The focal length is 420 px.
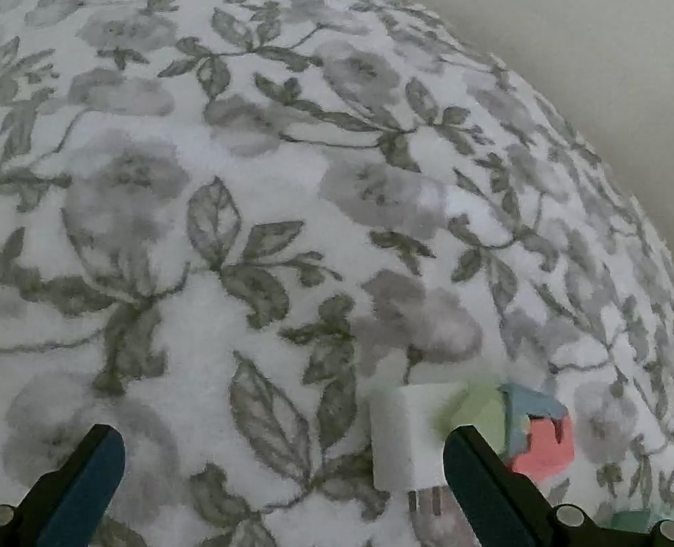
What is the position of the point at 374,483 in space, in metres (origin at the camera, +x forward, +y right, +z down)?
(0.157, 0.018, 0.087)

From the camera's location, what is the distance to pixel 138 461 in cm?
13.3

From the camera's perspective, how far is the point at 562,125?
362 mm

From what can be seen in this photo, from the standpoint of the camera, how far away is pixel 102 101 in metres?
0.195

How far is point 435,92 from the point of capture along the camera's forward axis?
0.297 metres

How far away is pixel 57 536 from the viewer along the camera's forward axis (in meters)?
0.057

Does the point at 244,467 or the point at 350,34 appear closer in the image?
the point at 244,467

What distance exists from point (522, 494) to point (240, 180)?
17.7cm

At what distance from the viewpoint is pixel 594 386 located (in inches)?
8.88

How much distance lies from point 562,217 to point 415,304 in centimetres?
17.3

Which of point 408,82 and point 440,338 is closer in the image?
point 440,338

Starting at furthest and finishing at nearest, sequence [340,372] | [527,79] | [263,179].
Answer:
[527,79], [263,179], [340,372]

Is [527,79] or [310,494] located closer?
[310,494]

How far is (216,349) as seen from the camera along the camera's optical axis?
0.162 m

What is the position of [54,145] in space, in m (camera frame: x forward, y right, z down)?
(0.172, -0.142, -0.071)

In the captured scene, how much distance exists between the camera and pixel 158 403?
5.70 inches

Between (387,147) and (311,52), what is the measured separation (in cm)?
9.7

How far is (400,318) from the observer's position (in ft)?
0.649

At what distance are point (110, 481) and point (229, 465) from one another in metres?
0.062

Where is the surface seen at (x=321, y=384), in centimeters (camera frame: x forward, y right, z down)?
(17.1, -0.6, 4.7)

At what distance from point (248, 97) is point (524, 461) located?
24.0cm

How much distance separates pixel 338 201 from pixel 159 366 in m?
0.119

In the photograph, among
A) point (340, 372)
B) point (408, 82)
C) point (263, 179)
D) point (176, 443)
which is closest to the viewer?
point (176, 443)
